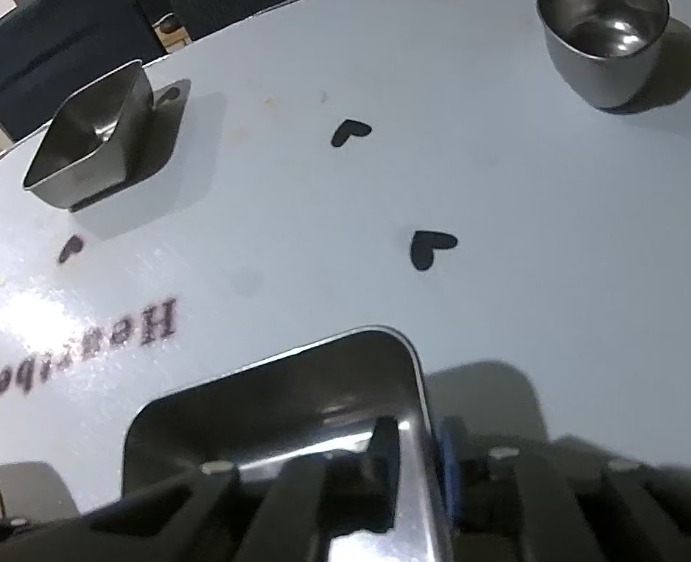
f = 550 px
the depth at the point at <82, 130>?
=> 45.4 centimeters.
